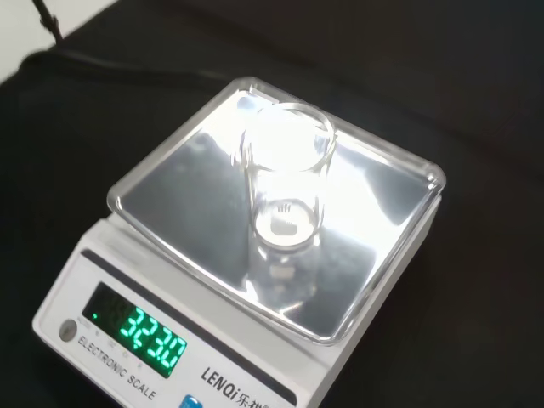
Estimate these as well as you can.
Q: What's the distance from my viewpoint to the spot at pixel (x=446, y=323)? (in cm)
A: It's 38.4 cm away.
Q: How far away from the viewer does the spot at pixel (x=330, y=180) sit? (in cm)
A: Roughly 37.0 cm from the viewpoint.
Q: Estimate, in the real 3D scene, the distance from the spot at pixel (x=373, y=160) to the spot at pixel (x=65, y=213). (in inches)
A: roughly 10.4 in
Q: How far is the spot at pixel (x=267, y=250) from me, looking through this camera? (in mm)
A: Close to 339 mm.
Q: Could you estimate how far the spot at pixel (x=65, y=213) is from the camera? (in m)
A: 0.448 m from the camera.
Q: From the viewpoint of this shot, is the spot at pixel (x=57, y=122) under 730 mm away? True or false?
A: true
